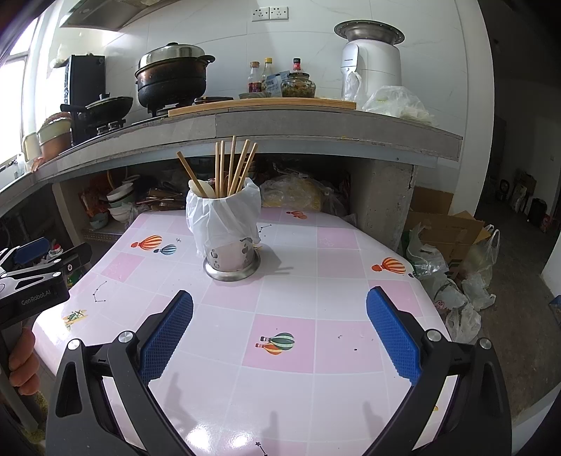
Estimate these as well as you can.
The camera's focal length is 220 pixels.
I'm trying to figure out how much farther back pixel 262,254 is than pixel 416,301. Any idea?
Close to 13.7 cm.
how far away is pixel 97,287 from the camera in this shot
34.4 cm.
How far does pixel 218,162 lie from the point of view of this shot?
37.6 cm.
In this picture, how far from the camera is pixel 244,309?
About 33.7 cm.
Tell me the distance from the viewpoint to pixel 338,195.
Approximately 76.0 cm.
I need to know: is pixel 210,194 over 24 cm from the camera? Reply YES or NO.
YES
